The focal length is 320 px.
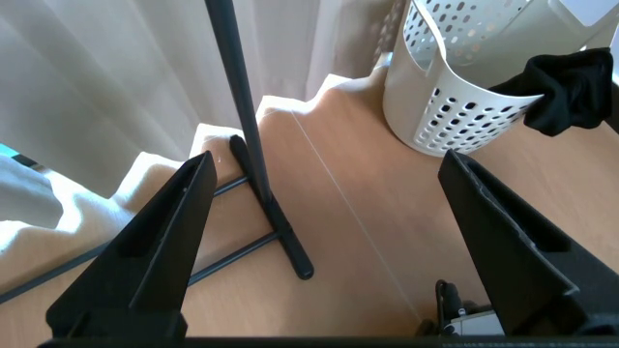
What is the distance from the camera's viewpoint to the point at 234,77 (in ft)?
1.126

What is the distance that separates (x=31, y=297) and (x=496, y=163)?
118.5 centimetres

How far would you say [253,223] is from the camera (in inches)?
30.71

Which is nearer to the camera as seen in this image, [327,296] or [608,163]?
[327,296]

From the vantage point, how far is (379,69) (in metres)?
0.940

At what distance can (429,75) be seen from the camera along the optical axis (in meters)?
0.598

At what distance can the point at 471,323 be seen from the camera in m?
0.483

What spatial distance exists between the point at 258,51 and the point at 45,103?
1.384 ft

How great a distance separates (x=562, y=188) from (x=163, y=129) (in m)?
1.019

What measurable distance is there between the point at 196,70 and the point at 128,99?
0.485 ft

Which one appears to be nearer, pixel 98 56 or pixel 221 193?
pixel 98 56

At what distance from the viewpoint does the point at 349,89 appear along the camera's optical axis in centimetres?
94.7

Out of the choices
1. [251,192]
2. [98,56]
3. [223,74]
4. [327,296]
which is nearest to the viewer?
[98,56]

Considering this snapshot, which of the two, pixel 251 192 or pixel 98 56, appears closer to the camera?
pixel 98 56

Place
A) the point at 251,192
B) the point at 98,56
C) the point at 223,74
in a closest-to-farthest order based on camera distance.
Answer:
the point at 98,56
the point at 223,74
the point at 251,192

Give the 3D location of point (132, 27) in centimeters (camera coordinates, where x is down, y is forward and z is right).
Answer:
(-23.7, 51.1, -28.0)

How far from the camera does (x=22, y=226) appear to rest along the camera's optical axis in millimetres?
757

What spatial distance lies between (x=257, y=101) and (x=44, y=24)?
1.638 ft

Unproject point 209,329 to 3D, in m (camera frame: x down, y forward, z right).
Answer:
(0.338, 0.685, -0.209)

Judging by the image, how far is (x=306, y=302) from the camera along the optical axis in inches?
28.06

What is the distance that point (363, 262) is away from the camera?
752 mm

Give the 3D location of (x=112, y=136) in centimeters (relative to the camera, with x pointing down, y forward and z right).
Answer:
(-7.9, 67.7, -41.3)

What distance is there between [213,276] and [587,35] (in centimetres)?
96.3
